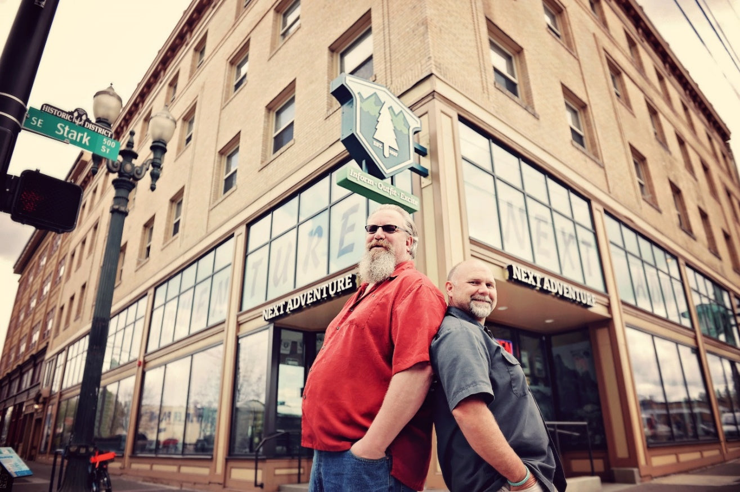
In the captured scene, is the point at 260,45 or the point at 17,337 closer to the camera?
the point at 260,45

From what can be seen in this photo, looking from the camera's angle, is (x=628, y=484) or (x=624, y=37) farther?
(x=624, y=37)

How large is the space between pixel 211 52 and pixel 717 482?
20.0 metres

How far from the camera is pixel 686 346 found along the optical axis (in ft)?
45.0

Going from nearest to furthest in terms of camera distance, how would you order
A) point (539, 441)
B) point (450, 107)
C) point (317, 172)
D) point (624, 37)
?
point (539, 441) < point (450, 107) < point (317, 172) < point (624, 37)

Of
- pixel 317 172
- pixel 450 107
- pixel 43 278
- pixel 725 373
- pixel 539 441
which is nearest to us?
pixel 539 441

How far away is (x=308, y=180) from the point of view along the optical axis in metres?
10.8

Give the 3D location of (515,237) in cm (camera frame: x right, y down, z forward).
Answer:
(286, -17, 931)

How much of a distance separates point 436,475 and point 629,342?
22.6ft

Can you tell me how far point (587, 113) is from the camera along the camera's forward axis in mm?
13703

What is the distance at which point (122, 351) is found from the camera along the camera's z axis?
61.8 ft

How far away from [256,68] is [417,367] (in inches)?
593

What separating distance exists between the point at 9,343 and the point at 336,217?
167 feet

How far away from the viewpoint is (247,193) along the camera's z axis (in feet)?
43.3

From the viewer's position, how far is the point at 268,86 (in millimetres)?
13891

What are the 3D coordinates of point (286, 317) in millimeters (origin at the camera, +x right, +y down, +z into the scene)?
(-1770, 1519, 10062)

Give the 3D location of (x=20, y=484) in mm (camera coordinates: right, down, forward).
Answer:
(-9969, 6806, 13508)

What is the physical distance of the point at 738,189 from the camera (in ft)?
87.4

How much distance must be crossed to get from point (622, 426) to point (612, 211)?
557 cm

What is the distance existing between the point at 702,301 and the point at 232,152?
16.4 meters

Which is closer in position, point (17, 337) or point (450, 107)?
point (450, 107)

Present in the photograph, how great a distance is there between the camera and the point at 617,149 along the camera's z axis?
14.4 m

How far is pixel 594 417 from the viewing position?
10438mm
